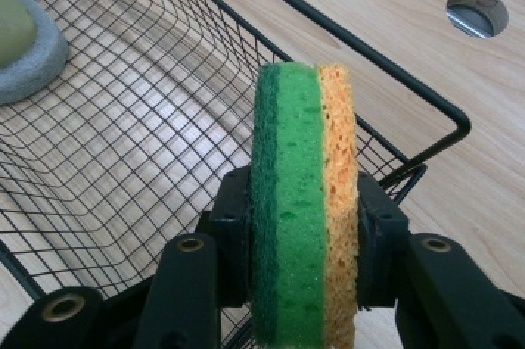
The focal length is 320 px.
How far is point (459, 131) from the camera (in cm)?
9.9
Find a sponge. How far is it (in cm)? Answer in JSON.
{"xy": [304, 165], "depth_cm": 7.7}
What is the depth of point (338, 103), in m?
0.083
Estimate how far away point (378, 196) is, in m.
0.084
